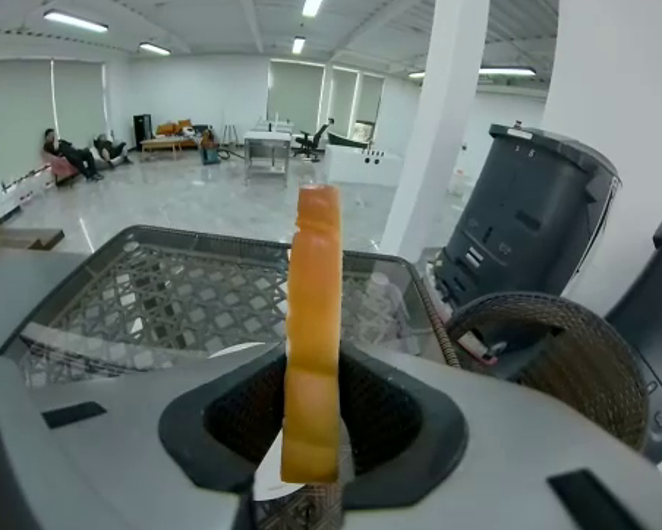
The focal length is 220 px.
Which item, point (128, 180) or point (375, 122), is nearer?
point (128, 180)

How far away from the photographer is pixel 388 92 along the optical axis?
4.847m

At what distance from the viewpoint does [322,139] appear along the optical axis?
207.51 inches

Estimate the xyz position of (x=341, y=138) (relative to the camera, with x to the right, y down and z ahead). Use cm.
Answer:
(31.0, -311.4, 492.9)

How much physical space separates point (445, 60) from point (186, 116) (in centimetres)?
618.0

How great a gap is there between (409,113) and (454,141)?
576.3 centimetres

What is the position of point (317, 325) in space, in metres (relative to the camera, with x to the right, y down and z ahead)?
(-0.005, 0.022, 0.079)

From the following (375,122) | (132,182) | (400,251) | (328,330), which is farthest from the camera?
(375,122)

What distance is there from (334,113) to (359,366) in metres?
6.495

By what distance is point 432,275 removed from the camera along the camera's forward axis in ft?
4.273

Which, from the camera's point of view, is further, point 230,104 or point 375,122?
point 375,122

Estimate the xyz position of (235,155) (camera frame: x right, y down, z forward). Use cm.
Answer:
(-222.4, -250.8, 446.2)

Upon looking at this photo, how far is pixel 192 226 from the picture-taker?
2.085m

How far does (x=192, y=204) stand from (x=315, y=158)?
134.27 inches

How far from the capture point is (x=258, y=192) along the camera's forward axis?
300.0 cm

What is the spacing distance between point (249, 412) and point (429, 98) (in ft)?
4.705

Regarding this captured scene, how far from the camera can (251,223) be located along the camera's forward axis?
91.67 inches

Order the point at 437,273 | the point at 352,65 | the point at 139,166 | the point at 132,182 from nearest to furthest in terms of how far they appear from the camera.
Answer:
1. the point at 437,273
2. the point at 132,182
3. the point at 139,166
4. the point at 352,65

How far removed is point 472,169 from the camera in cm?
438.9

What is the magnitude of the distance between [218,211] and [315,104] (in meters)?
4.424

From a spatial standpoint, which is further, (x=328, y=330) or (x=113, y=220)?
(x=113, y=220)

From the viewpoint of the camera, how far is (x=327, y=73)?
4.393m

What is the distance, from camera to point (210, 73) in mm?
3760
